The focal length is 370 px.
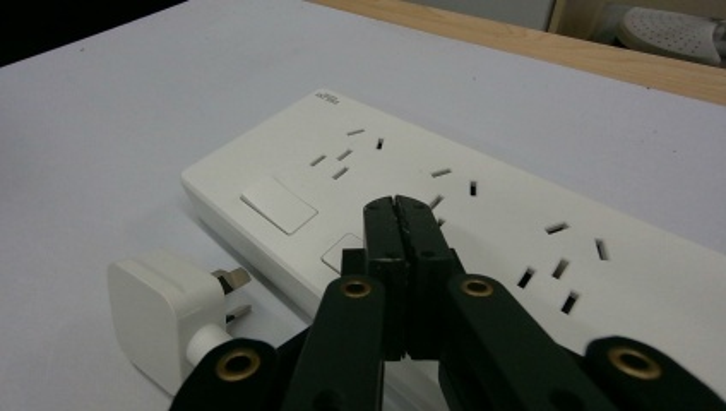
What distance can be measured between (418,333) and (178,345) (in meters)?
0.065

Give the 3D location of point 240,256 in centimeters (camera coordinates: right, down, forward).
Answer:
(-4.9, 2.1, 15.1)

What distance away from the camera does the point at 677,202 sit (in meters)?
0.154

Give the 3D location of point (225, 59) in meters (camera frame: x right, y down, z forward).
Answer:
(-0.104, -0.111, 0.280)

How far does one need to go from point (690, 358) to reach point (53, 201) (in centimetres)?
25.4

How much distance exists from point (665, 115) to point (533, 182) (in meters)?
0.121

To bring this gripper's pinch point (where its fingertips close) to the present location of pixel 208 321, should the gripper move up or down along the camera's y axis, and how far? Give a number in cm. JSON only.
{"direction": "down", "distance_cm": 2.6}

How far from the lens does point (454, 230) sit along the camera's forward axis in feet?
0.398

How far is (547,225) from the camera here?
120 mm

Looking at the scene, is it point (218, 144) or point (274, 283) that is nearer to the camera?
point (274, 283)

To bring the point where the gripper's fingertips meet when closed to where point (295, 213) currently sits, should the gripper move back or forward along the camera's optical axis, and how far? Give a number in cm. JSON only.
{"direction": "forward", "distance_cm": 1.8}

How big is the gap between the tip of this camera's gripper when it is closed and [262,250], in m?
0.044

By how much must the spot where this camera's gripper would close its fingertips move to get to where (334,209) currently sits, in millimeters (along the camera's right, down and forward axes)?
(-19, -5, 19)

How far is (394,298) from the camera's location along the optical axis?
0.248 ft

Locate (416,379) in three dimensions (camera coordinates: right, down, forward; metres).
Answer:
(0.012, 0.037, 0.080)

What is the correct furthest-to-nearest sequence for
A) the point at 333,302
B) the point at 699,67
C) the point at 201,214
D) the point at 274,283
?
the point at 699,67, the point at 201,214, the point at 274,283, the point at 333,302

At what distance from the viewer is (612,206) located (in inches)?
6.12

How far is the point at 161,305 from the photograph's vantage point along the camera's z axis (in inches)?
3.84

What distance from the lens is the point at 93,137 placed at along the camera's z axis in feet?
0.723

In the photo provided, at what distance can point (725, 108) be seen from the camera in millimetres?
194

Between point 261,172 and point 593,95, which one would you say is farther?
point 593,95

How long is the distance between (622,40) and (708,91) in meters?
1.490

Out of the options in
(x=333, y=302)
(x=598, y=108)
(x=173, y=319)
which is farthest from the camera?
(x=598, y=108)

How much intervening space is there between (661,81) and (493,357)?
29.4cm

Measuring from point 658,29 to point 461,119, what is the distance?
5.368 feet

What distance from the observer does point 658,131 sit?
18.6cm

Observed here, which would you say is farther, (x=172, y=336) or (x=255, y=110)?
(x=255, y=110)
